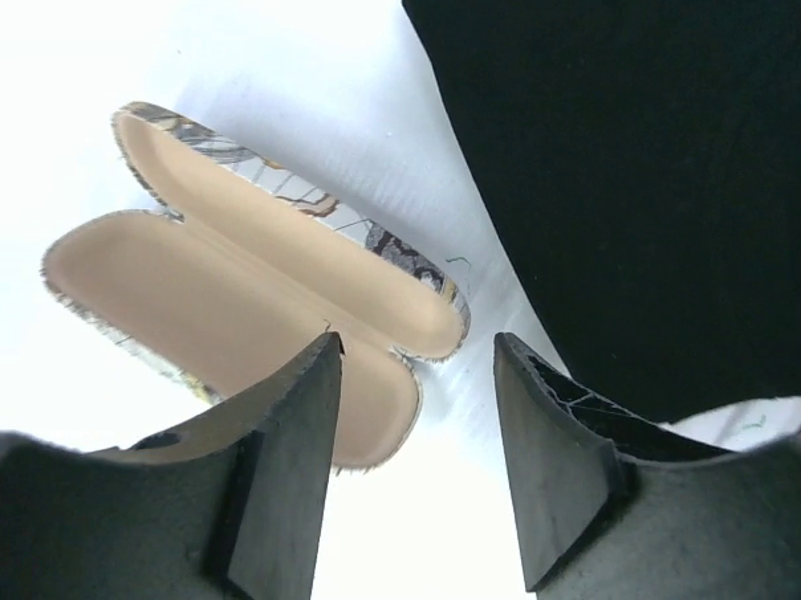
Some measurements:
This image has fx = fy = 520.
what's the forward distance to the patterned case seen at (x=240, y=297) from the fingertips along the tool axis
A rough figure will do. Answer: Approximately 4 centimetres.
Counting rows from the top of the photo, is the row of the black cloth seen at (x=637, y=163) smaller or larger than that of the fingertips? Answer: The row number is smaller for the black cloth seen at (x=637, y=163).
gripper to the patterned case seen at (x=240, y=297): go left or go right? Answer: Left for the patterned case seen at (x=240, y=297).
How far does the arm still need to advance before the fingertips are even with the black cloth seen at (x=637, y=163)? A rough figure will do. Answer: About 7 centimetres, forward only.
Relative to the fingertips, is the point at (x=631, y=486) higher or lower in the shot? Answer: In the shot, the point at (x=631, y=486) appears lower than the fingertips.
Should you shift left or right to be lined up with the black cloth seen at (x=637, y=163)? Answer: Looks like right.
